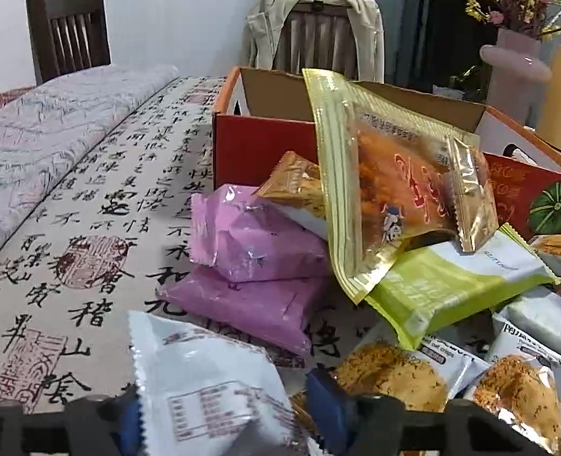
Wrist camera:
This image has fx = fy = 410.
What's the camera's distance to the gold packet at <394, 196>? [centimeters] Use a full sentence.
The estimated depth of the gold packet at <394, 196> from the camera is 17.4 centimeters.
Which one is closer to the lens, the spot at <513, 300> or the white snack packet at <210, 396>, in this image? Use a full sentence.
Between the spot at <513, 300> and the white snack packet at <210, 396>, the lens is nearest to the white snack packet at <210, 396>.
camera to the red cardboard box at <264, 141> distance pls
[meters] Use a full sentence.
Looking through the camera, the red cardboard box at <264, 141> is about 0.265 meters away.
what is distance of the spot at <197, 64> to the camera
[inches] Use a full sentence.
Looking through the camera, the spot at <197, 64> is about 73.2 inches away.
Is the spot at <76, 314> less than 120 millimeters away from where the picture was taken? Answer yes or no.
No.
